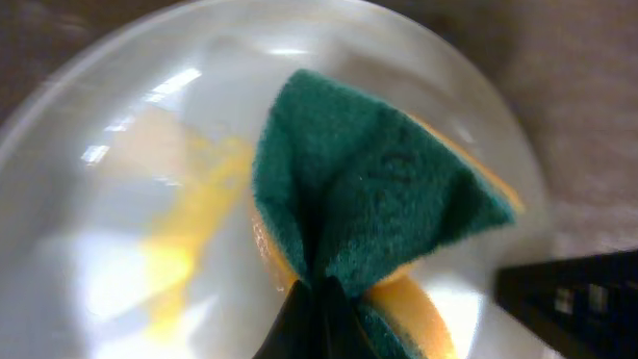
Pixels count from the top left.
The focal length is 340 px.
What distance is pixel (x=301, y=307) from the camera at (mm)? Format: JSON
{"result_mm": 78}
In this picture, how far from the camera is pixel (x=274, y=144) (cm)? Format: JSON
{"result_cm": 11.7}
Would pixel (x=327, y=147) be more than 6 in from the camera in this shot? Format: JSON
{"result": false}
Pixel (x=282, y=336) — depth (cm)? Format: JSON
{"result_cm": 6.6}
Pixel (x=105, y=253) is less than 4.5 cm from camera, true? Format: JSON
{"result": false}
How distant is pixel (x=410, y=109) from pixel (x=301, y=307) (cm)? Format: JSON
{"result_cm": 9.7}
